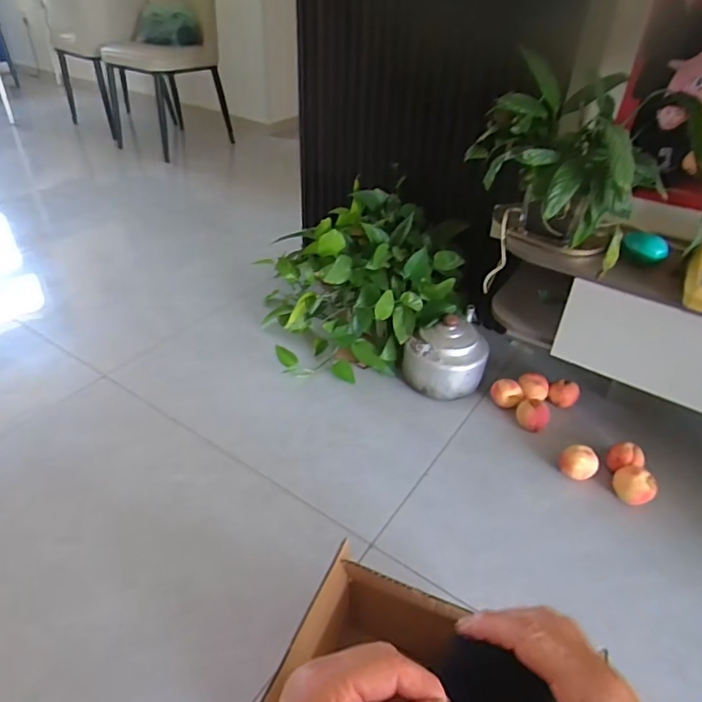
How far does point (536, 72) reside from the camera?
103.5 cm

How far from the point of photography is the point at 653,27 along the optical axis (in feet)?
3.211

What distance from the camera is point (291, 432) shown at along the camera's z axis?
1.178 m

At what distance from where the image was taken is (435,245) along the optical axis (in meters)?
1.351

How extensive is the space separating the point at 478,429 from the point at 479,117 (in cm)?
74.0

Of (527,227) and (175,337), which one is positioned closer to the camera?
(527,227)

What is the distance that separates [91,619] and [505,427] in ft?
2.924

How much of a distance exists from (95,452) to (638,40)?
4.472 feet

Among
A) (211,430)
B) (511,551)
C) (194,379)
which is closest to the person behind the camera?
(511,551)

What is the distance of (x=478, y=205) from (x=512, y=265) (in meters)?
0.177

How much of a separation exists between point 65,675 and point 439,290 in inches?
40.35

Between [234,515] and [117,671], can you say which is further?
[234,515]

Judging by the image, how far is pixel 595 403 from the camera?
1.306 m

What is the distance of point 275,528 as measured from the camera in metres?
0.990

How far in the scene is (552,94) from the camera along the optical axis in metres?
0.996

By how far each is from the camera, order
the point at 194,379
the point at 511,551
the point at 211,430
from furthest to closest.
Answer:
the point at 194,379, the point at 211,430, the point at 511,551

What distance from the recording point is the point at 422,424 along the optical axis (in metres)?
1.212

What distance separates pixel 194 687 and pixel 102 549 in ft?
1.021

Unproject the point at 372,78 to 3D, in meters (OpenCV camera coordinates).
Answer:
(0.056, -0.711, 1.383)

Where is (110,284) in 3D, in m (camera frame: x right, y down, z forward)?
(-1.223, -0.338, 2.689)

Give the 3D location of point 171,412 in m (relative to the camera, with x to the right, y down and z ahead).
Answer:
(-0.422, 0.145, 1.245)

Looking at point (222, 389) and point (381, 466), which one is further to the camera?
point (222, 389)

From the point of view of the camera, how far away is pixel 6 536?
0.958 metres
